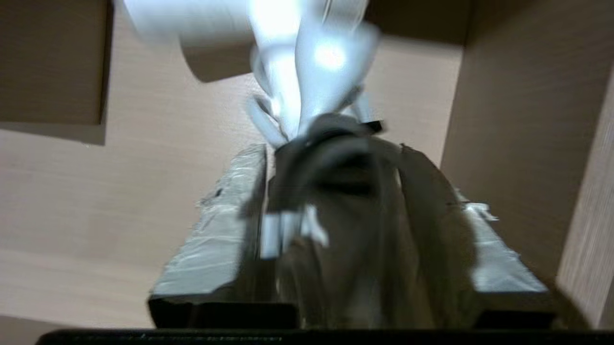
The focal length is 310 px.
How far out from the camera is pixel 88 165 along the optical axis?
0.728ft

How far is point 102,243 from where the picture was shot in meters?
0.23

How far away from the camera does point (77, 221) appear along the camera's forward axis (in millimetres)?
225

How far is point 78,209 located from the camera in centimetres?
22.4

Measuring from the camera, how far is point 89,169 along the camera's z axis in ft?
0.73

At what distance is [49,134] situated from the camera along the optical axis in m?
0.22

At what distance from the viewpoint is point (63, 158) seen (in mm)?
221

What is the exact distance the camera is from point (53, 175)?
22.1cm
